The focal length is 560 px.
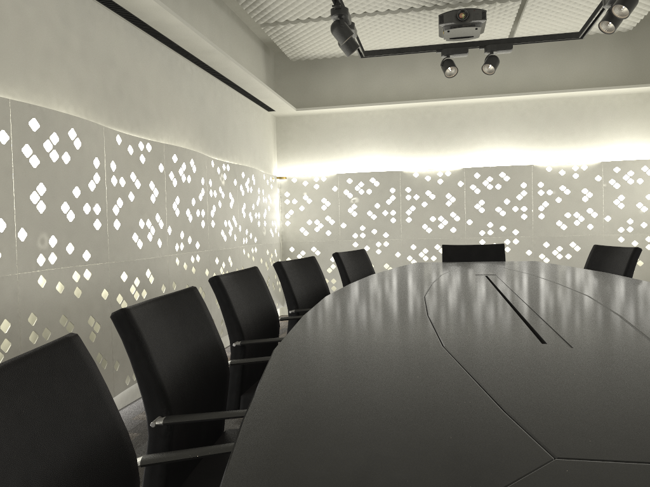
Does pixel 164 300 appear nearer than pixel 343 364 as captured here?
No

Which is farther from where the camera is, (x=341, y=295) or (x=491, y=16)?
(x=491, y=16)

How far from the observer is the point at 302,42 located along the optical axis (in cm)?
485

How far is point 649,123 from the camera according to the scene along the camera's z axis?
5031 millimetres

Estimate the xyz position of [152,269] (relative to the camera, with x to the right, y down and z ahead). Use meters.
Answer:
(-0.94, 0.14, 3.06)

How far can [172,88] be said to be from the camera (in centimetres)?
351

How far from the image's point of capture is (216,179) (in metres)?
4.05

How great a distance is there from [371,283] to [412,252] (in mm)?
3002

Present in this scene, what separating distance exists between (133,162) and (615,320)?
2.40 m

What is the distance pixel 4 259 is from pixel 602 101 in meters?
4.97

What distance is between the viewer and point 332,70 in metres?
5.58

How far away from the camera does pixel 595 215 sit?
5151 millimetres

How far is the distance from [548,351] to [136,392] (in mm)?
2493

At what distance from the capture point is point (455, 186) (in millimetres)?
5257

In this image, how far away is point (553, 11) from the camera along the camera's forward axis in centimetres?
430

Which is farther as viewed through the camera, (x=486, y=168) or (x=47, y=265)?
(x=486, y=168)

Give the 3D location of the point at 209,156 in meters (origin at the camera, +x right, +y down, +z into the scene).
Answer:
(-0.81, -0.60, 3.92)

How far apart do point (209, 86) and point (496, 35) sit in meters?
2.51

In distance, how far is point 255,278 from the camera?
2150 mm

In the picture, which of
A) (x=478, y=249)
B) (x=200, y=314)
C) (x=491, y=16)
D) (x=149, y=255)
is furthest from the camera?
(x=491, y=16)

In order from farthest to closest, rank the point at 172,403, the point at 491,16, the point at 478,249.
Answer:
1. the point at 491,16
2. the point at 478,249
3. the point at 172,403

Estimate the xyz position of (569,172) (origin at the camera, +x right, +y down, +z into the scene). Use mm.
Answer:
(2201, -642, 5064)

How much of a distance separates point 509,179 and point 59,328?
4.06 m
